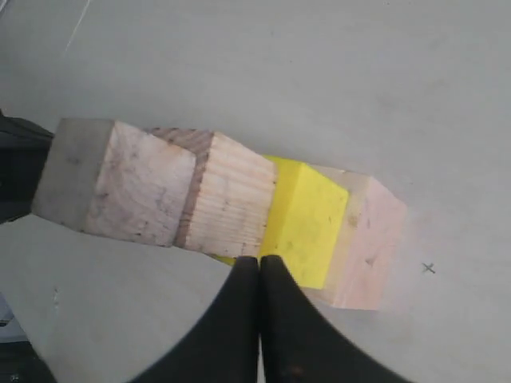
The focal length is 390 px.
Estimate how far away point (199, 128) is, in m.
0.439
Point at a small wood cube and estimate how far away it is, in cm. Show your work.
Position in the image: (116, 181)
Endpoints: (47, 161), (185, 201)
Apparent span = √((185 − 47)² + (201 − 161)²) = 144 px
True span ≈ 5.2 cm
Depth = focal length × true span / apparent span = 390 × 5.2 / 144 = 14.1 cm
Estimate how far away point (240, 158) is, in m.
0.165
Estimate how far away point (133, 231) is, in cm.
13.6
